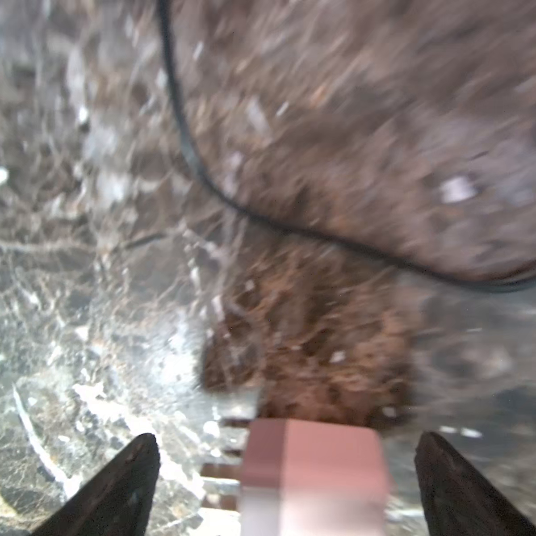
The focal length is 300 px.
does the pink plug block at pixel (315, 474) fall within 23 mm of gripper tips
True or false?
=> True.
